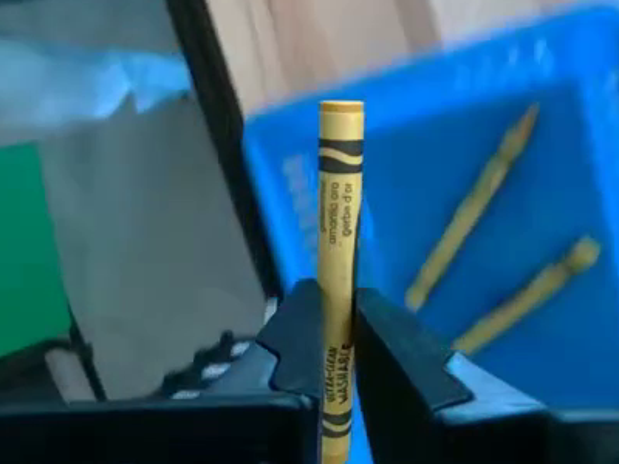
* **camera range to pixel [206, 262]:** 134 cm.
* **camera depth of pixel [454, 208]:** 20 cm.
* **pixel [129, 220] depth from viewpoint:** 144 cm.
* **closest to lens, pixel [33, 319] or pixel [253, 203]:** Pixel [253, 203].
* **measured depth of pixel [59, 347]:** 187 cm.
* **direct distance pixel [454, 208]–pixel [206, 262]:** 119 cm.
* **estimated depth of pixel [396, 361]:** 7 cm.
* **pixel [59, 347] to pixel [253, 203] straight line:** 192 cm.
